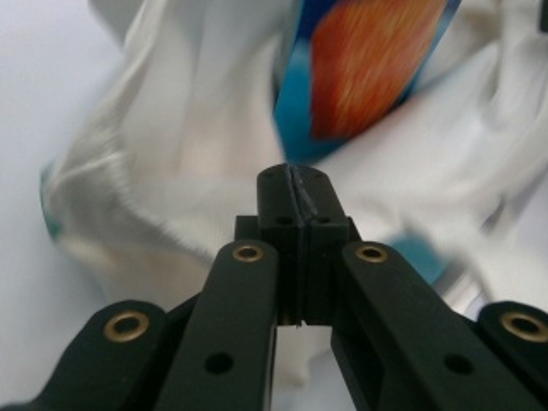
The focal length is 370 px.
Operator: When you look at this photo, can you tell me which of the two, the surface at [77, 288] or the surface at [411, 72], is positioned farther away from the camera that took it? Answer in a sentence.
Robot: Between the surface at [77, 288] and the surface at [411, 72], the more distant from the lens is the surface at [411, 72].
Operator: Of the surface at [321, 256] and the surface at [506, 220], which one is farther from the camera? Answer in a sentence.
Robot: Of the surface at [506, 220] and the surface at [321, 256], the one with the larger depth is the surface at [506, 220].
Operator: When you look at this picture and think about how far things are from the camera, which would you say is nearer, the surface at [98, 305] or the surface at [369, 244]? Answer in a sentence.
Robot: Depth-wise, of the surface at [98, 305] and the surface at [369, 244], the nearer is the surface at [369, 244].
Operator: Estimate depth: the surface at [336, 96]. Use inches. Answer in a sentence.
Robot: The range from the camera to the surface at [336, 96] is 7.0 inches.
